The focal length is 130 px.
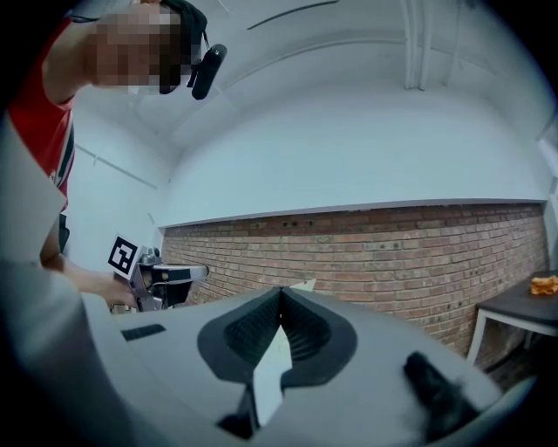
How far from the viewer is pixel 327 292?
73.6cm

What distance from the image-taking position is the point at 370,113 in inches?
31.37

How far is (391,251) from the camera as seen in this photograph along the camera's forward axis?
0.65 metres

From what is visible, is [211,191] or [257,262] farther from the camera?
[211,191]

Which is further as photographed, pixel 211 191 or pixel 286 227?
pixel 211 191

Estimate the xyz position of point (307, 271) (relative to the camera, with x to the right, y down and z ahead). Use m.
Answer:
(0.160, 0.310, 0.825)

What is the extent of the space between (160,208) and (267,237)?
235.7cm

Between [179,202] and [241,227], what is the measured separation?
4.086ft

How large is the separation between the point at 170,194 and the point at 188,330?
107.87 inches

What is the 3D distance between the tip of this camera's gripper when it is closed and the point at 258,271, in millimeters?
931

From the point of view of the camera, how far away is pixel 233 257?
110.3cm

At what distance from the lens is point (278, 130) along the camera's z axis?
1.14m

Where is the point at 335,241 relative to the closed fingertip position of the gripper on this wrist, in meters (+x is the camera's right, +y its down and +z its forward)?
(0.344, 0.061, 0.702)

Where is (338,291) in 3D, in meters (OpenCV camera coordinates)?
(0.338, 0.408, 0.712)

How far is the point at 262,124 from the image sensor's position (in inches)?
50.64

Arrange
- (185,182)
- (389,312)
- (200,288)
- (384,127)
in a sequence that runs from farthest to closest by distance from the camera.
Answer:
1. (185,182)
2. (200,288)
3. (384,127)
4. (389,312)

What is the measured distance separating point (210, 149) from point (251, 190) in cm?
130.5

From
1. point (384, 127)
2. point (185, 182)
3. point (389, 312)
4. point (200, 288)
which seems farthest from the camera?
point (185, 182)

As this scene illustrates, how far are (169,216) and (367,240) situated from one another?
2.44 m

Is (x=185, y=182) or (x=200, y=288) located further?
(x=185, y=182)

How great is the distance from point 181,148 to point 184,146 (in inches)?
5.32

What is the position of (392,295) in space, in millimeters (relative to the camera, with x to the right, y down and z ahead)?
(636, 415, 573)

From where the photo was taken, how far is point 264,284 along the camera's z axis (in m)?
0.91

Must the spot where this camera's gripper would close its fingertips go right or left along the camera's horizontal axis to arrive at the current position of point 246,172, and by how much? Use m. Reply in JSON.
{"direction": "left", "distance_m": 0.324}

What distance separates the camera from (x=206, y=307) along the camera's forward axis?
0.06 meters

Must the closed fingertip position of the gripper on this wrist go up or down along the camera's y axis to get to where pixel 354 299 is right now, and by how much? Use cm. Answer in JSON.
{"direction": "down", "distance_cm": 39.2}

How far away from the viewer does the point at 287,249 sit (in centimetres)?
92.5
